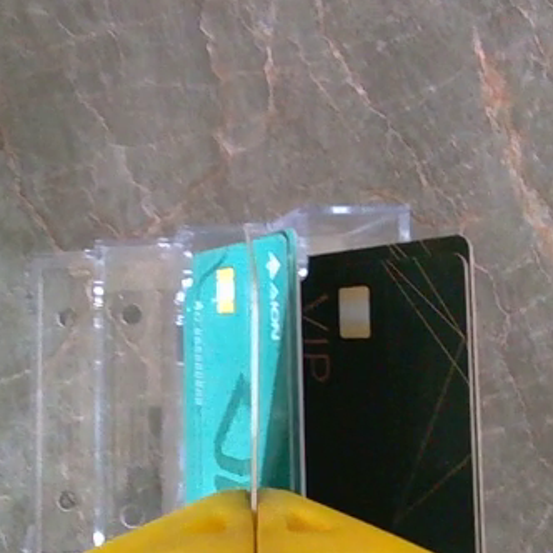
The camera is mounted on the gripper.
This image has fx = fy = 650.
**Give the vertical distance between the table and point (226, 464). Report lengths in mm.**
70

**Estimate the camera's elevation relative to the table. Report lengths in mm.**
229

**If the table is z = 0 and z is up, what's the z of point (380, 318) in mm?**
96

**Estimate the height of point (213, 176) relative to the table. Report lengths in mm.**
0

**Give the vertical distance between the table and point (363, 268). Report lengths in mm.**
93

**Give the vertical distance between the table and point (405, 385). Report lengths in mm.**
100

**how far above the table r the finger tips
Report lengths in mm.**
134

